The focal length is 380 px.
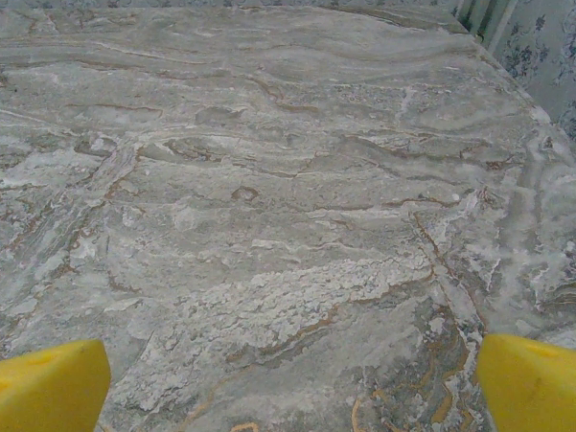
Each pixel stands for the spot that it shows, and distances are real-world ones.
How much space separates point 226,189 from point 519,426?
0.173 m

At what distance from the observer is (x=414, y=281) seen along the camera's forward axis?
18.3 cm

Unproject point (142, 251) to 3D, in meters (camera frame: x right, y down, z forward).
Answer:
(-0.073, 0.018, 0.188)

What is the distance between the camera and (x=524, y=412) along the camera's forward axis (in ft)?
0.255

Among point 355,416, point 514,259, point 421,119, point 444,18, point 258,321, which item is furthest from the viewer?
point 444,18

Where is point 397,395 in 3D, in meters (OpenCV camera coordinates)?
(0.044, 0.072, 0.149)

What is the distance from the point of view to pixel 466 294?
179 mm

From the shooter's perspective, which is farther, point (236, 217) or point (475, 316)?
point (236, 217)

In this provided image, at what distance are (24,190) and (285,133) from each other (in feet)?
0.520

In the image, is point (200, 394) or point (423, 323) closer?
point (200, 394)

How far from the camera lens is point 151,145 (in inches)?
9.43

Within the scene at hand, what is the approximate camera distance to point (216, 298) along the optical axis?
173 mm

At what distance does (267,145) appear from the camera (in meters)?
0.244

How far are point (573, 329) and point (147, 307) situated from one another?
195 mm

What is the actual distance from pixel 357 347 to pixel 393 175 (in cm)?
11.2

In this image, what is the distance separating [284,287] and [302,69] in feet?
0.662

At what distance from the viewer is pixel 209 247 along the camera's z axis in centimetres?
19.1

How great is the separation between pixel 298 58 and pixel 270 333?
242mm

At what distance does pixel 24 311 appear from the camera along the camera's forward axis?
0.541ft

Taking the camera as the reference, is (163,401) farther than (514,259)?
No

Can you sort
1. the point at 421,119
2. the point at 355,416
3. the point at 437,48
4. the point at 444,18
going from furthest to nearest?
1. the point at 444,18
2. the point at 437,48
3. the point at 421,119
4. the point at 355,416

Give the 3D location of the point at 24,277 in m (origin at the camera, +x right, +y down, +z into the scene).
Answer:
(-0.125, 0.029, 0.176)

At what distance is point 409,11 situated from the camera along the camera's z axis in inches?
15.45
